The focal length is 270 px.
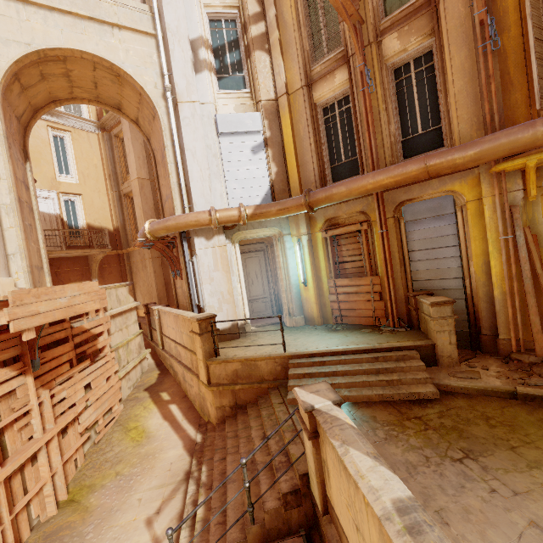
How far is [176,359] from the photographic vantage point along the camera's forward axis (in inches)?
392

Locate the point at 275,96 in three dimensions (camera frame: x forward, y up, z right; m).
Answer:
(9.40, 6.06, 0.13)

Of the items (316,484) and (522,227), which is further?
(522,227)

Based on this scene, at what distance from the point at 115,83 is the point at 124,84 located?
363 mm

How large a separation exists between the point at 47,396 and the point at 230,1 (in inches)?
509

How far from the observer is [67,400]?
21.8 feet

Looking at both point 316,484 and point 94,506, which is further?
point 94,506

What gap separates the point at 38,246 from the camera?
29.8ft

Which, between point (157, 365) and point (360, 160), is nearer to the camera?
point (360, 160)

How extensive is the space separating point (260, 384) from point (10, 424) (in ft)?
16.6

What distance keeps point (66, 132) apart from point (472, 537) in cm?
2297

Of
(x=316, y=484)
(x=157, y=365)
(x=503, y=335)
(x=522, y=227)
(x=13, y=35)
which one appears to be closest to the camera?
(x=316, y=484)

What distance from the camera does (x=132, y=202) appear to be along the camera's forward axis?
18000mm

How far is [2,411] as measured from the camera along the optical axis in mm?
5094

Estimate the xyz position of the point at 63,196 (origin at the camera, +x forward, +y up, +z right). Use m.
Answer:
(16.20, 4.48, -12.43)

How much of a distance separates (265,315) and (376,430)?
786cm

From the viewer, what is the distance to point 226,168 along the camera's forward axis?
918 cm

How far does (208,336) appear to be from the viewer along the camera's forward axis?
7.38m

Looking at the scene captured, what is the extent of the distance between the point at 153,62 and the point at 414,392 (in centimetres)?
1195

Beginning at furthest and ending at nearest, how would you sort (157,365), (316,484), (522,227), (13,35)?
(157,365), (13,35), (522,227), (316,484)

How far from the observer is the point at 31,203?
29.9 feet

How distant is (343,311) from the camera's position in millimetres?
8836

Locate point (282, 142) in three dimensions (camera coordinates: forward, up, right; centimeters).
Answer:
(947, 451, 37)
